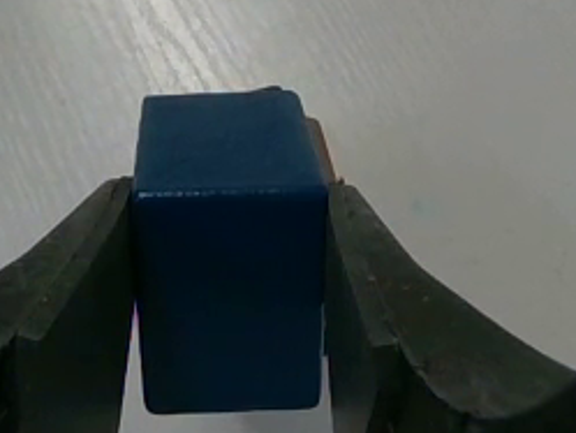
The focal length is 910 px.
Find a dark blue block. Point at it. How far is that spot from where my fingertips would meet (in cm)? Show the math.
Where the fingertips would meet: pixel (229, 205), depth ≈ 14.9 cm
Dark blue block: pixel (232, 181), depth ≈ 13.6 cm
Forward = object depth - fingertip depth = 13.6 - 14.9 = -1.3 cm
Right of the fingertips ≈ 0.1 cm
Down from the fingertips ≈ -0.5 cm
Distance = sqrt(forward^2 + right^2 + down^2) = sqrt((-1.3)^2 + 0.1^2 + (-0.5)^2) = 1.4 cm
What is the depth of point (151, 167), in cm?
14.2
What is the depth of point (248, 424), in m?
0.250
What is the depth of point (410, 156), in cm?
26.7
